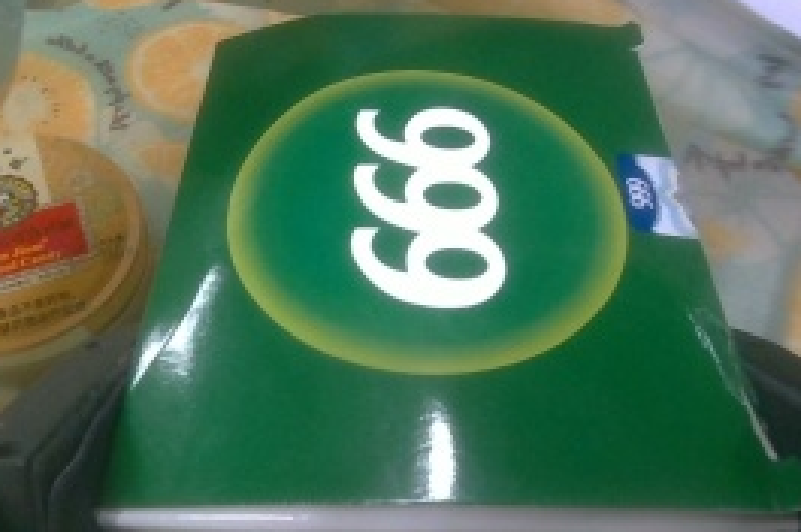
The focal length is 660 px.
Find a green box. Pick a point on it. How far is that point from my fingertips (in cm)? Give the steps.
Where the fingertips would meet: at (409, 361), depth ≈ 11.4 cm
Green box: at (439, 445), depth ≈ 6.5 cm
Ahead = object depth − fingertip depth = 6.5 − 11.4 = -4.9 cm
Right of the fingertips ≈ -0.1 cm
Down from the fingertips ≈ 0.5 cm
Distance = √(ahead² + right² + down²) = √((-4.9)² + (-0.1)² + 0.5²) = 4.9 cm
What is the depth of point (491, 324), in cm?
7.2
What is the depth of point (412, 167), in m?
0.083
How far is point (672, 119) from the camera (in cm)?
23.1
